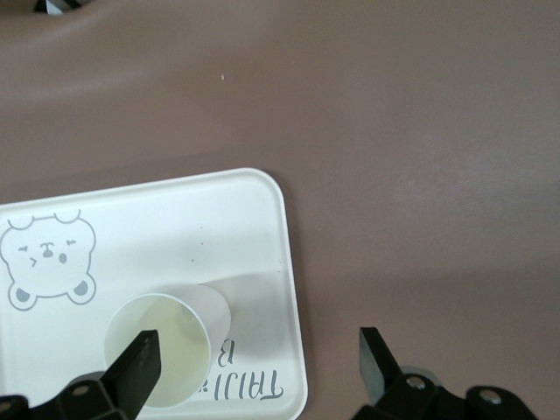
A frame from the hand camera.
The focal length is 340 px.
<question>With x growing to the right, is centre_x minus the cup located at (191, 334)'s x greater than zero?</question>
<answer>yes</answer>
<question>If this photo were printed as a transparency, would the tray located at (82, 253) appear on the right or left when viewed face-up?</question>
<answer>left</answer>
